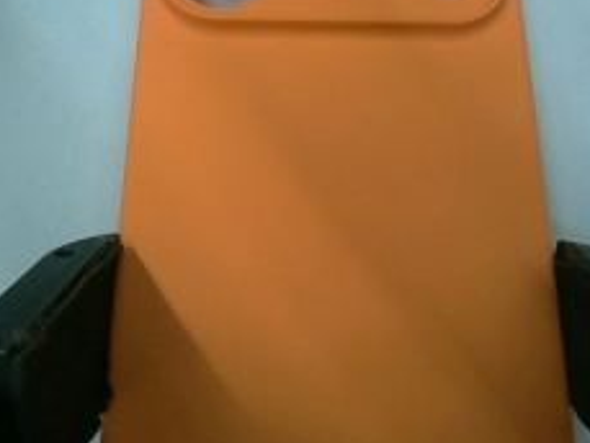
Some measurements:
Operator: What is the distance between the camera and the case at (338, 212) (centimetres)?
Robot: Approx. 8.6 cm
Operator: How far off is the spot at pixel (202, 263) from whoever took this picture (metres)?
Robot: Approx. 0.084 m
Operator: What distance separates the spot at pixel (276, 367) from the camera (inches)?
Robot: Approx. 3.1 in
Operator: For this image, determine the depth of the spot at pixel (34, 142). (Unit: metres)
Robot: Approx. 0.115 m
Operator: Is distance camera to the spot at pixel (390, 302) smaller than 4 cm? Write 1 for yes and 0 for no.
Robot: 0
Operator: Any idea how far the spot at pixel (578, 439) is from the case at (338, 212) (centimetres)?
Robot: Approx. 5.2 cm
